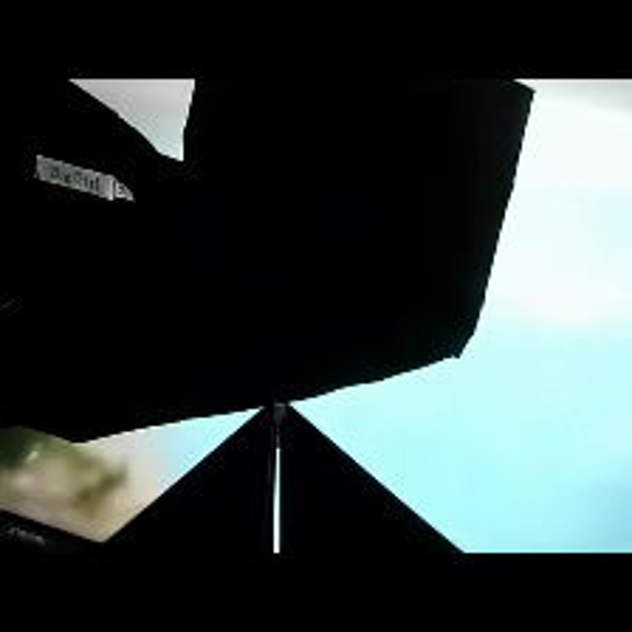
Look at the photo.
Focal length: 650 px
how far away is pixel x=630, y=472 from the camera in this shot 37.6 centimeters
